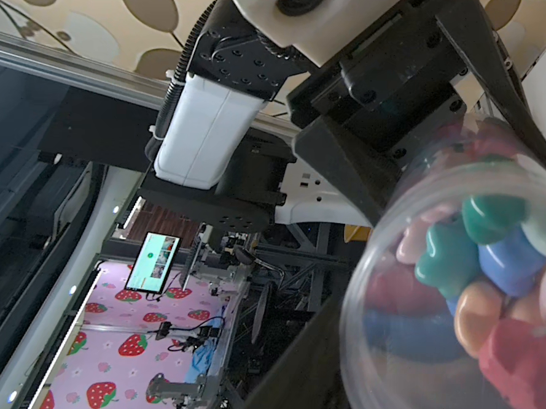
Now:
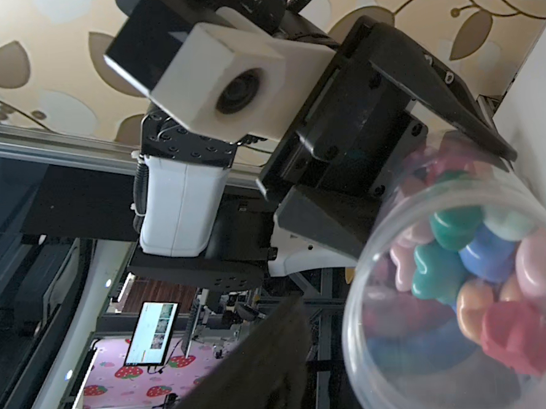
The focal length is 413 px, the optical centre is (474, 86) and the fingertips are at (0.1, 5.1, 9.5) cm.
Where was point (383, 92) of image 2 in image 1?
[437, 53]
